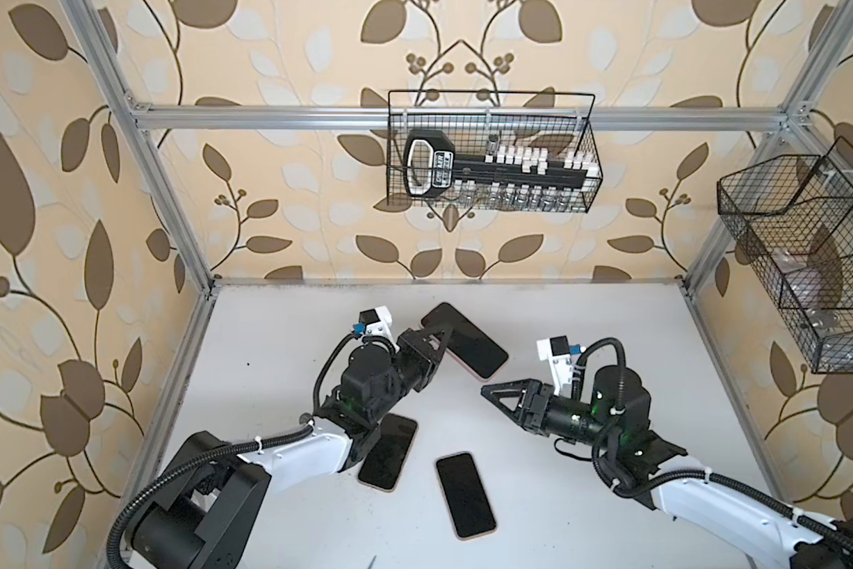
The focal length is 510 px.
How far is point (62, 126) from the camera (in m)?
0.797
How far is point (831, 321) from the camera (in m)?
0.734
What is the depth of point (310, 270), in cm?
124.0
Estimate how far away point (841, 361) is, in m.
0.669
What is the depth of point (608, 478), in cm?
65.8
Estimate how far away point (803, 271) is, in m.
0.702
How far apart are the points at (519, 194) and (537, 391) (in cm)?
36.7
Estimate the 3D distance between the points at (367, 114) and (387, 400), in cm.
52.8
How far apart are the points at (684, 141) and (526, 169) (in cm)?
38.1
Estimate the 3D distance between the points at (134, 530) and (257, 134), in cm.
75.8
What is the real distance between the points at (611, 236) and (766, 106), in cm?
36.1
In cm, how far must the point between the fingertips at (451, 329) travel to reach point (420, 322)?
5.3
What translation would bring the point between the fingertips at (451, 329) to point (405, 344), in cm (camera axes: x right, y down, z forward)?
-7.3, 2.3, -7.7
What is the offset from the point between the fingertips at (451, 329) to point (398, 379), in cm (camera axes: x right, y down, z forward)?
-8.2, 7.3, -9.0
